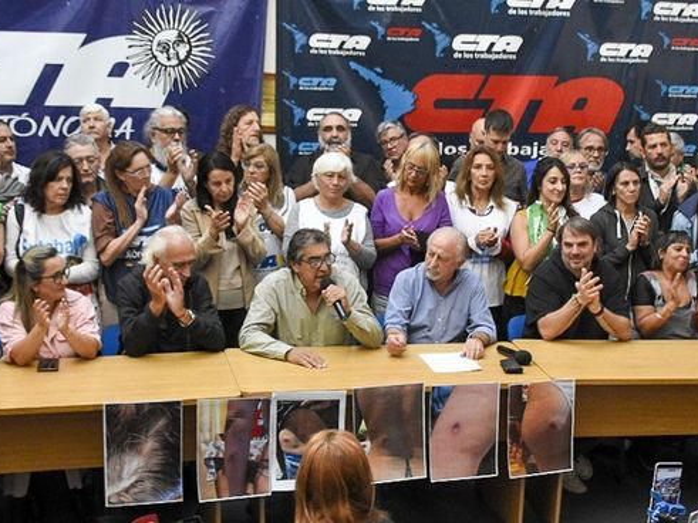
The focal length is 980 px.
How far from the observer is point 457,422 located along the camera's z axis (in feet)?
12.8

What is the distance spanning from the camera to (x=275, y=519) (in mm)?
4294

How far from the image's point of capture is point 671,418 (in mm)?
4252

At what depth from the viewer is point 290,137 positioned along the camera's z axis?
21.7 ft

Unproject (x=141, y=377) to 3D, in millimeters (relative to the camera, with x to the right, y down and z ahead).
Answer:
(-812, 453, 3845)

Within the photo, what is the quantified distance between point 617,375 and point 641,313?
0.80 meters

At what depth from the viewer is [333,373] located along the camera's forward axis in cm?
395

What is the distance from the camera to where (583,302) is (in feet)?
14.2

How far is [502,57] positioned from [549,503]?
3.67 metres

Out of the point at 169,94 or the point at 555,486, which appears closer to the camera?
the point at 555,486

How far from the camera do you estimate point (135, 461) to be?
362 cm

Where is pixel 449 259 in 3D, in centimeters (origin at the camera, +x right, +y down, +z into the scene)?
(44, -1, 429)

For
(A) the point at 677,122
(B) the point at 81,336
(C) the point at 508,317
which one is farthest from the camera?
(A) the point at 677,122

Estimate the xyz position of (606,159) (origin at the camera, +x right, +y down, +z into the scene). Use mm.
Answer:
(1896, -749, 7230)

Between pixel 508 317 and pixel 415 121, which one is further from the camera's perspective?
pixel 415 121

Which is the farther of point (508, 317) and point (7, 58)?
point (7, 58)

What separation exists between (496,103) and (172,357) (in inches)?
145

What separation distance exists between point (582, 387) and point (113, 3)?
3841 mm

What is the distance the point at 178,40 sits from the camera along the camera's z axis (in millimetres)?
6290

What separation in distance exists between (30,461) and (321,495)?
68.3 inches

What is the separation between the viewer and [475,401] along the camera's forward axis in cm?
390

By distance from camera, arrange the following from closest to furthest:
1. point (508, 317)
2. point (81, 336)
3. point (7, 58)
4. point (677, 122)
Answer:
point (81, 336)
point (508, 317)
point (7, 58)
point (677, 122)

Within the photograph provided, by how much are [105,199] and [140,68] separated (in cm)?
179
